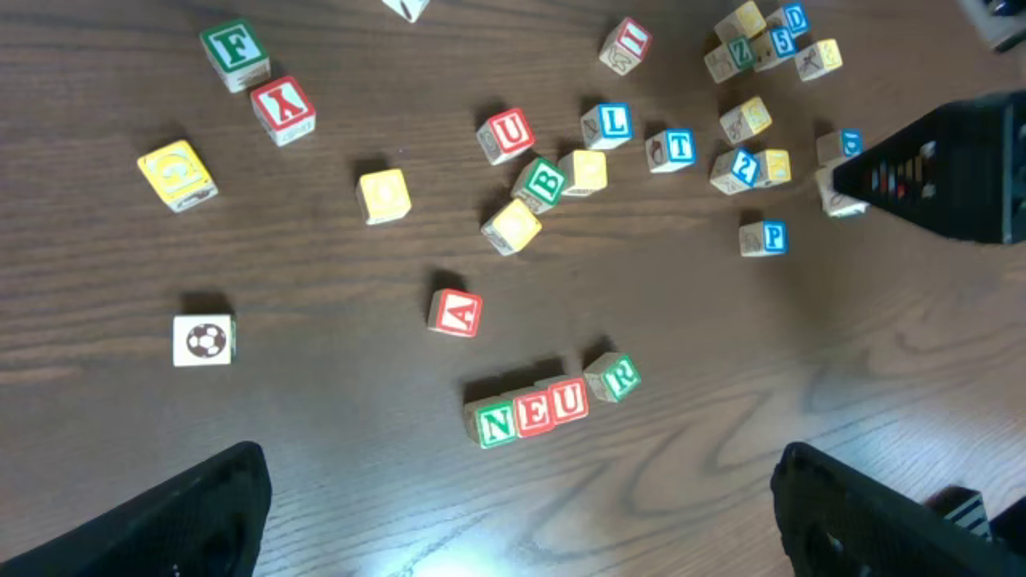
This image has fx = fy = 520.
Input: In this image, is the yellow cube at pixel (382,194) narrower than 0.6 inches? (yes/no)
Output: no
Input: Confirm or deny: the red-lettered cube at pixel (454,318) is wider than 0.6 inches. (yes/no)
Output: yes
